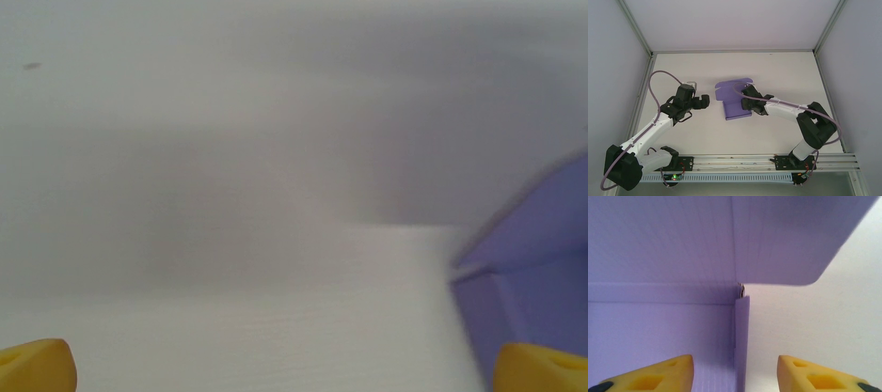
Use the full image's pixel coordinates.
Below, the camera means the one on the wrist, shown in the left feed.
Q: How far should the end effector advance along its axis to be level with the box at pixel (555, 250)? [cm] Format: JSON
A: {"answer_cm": 13.8}
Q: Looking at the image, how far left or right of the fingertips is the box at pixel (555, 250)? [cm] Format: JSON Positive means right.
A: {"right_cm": 15.2}
